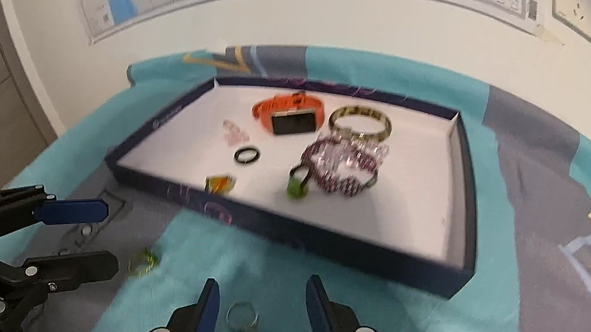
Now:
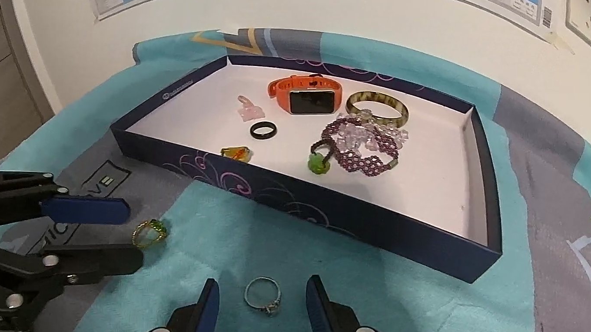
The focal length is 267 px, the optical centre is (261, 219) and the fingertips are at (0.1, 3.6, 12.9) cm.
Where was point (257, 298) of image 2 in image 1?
[237, 321]
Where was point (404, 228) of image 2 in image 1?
[378, 251]
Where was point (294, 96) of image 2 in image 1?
[276, 118]
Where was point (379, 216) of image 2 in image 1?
[353, 241]
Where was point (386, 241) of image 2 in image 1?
[361, 264]
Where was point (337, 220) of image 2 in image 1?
[313, 246]
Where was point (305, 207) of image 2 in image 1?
[283, 234]
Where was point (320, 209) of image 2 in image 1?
[297, 237]
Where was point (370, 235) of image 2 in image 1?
[345, 259]
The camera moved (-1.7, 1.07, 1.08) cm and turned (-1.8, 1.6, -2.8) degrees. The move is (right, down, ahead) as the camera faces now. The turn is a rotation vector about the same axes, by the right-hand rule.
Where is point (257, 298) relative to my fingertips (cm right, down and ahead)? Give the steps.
In image 1: (237, 321)
Lens distortion: small
Corrected for the turn = (237, 321) rotated by (1.8, -1.6, 2.8) degrees = (225, 310)
Parallax in x = 225 - 257 = -32 px
Pixels from centre = 225 - 261 = -36 px
Depth = (focal length · move right - pixels from centre · move ahead) / parallax = (267 · (-1.7) - (-36) · 1.08) / (-32) = (-453.9 - (-38.88)) / (-32) = -415.02 / (-32) = 13.0 cm
Right of the camera ≈ -0.2 cm
Down from the camera ≈ 4.0 cm
Offset = (right, down, depth) - fingertips = (-0.2, 4.0, 13.0) - (0.1, 3.6, 12.9) = (-0.3, 0.4, 0.1) cm
Is that point where the fingertips would close? yes
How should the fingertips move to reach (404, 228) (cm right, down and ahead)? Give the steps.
In image 1: (378, 251)
Lens distortion: too large to triangulate
Depth by eye ≈ 11.6 cm
Right of the camera ≈ 6.9 cm
Down from the camera ≈ 0.4 cm
Offset = (right, down, depth) - fingertips = (6.9, 0.4, 11.6) - (0.1, 3.6, 12.9) = (6.8, -3.2, -1.3) cm
Is that point where the fingertips would close? no
